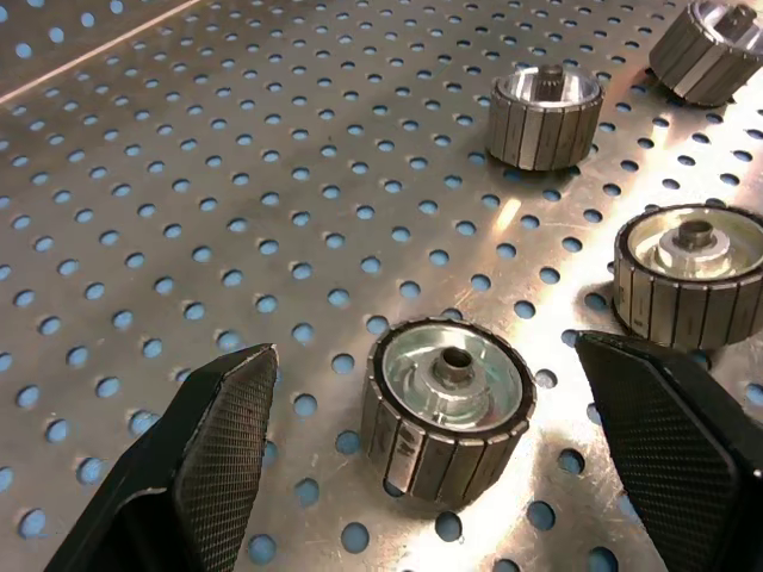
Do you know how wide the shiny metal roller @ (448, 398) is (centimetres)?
around 3.5 centimetres
